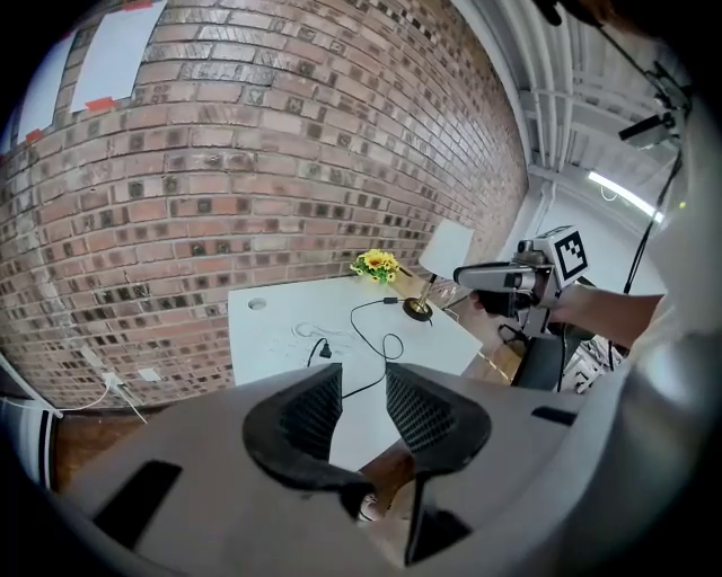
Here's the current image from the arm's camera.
Q1. distance from camera to the point at (304, 258)? A rough figure will do.
A1. about 62 centimetres

Q2. Which is nearer in depth, the point at (472, 325) or the point at (316, 293)?
A2. the point at (316, 293)

Q3. Guess how far the point at (414, 176) is from the lens. A rough figure will do.
A3. about 70 centimetres

Q4. Does the point at (396, 239) appear closer to the camera than the point at (392, 169) in this picture?
A4. no

Q5. What depth does the camera see the point at (402, 299) at? A rough figure will do.
A5. about 75 centimetres

